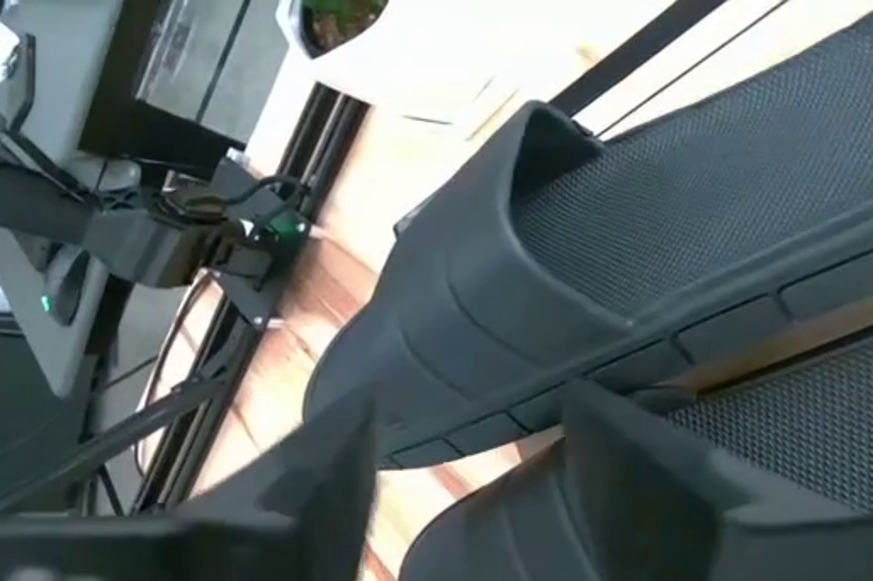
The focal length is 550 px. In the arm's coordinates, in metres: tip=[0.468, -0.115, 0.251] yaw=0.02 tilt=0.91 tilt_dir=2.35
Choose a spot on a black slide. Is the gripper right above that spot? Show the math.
Black slide: at (761, 502)
Going straight down, the gripper lands at: (761, 428)
Offset right in the image ≈ 0.051 m
Offset up in the image ≈ -0.015 m
Image right, in the arm's axes = (cos(yaw), sin(yaw)) = (cos(0.02), sin(0.02)) = (1.000, 0.020)
Image up, in the arm's axes = (-sin(yaw), cos(yaw)) = (-0.020, 1.000)
Move = offset right * image right + offset up * image up = 0.051 * (1.000, 0.020) + (-0.015) * (-0.020, 1.000) = (0.051, -0.014) m
New position = tip + move = (0.468, -0.115) + (0.051, -0.014) = (0.519, -0.129) m
Distance to move = sqrt(0.051^2 + (-0.014)^2) = 0.053 m
Lined up (within 0.02 m)? 0.053 >= 0.02, so no
